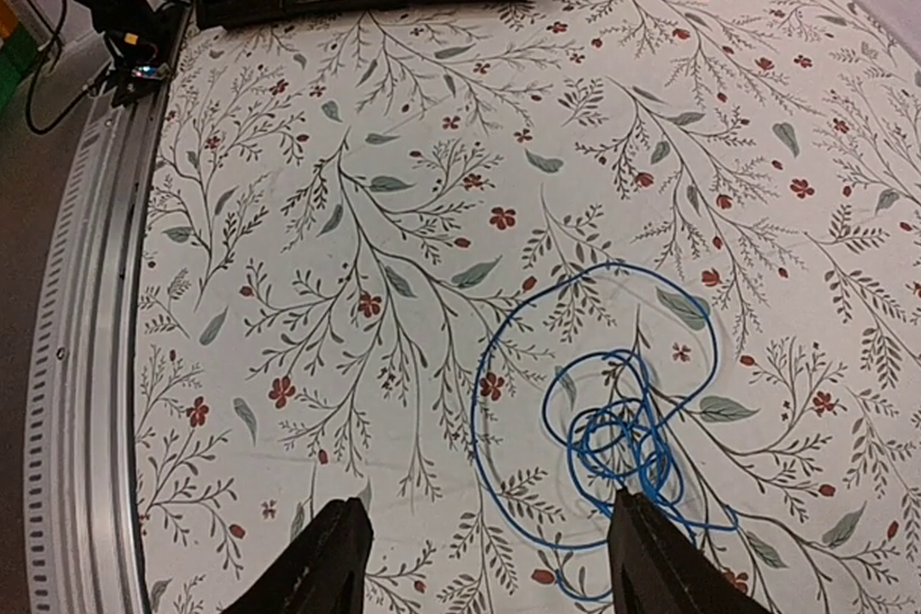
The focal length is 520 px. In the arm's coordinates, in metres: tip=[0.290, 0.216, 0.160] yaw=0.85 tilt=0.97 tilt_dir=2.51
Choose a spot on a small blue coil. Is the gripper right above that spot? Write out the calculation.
Small blue coil: at (629, 421)
Going straight down, the gripper lands at: (526, 524)
Gap right in the picture ≈ 0.054 m
Gap up in the picture ≈ 0.048 m
Picture right, in the arm's axes = (cos(yaw), sin(yaw)) = (cos(0.85), sin(0.85)) = (0.660, 0.751)
Picture up, in the arm's axes = (-sin(yaw), cos(yaw)) = (-0.751, 0.660)
Move = gap right × picture right + gap up × picture up = 0.054 × (0.660, 0.751) + 0.048 × (-0.751, 0.660) = (0.000, 0.072) m
Goal = tip + move = (0.290, 0.216) + (0.000, 0.072) = (0.290, 0.288) m
Length of the move = √(0.000² + 0.072²) = 0.072 m
Lined up (within 0.02 m)? 0.072 ≥ 0.02, so no
